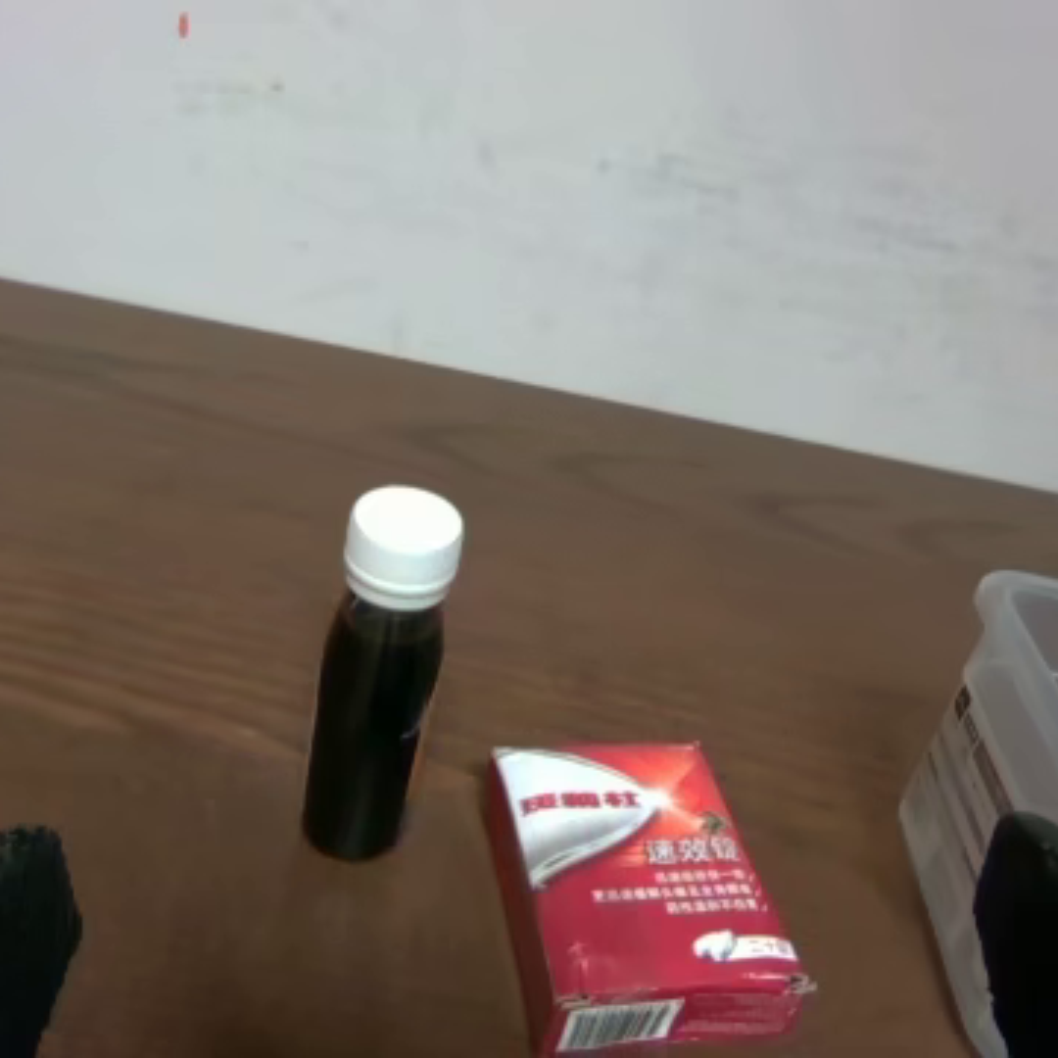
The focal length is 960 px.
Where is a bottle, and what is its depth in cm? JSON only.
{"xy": [383, 659], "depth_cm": 25.0}
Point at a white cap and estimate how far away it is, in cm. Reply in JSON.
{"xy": [409, 527], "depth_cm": 23.9}
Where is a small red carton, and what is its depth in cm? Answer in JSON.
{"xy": [656, 956], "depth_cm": 24.4}
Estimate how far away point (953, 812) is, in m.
0.307
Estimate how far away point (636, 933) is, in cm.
24.9
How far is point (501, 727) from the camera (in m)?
0.353
